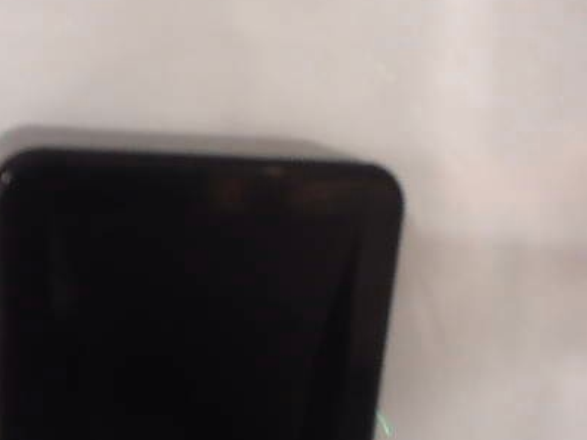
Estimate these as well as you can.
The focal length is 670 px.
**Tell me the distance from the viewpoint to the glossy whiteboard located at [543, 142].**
I'd say 10.4 cm.

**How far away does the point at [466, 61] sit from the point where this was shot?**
About 9.6 cm.

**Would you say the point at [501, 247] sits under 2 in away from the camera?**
No

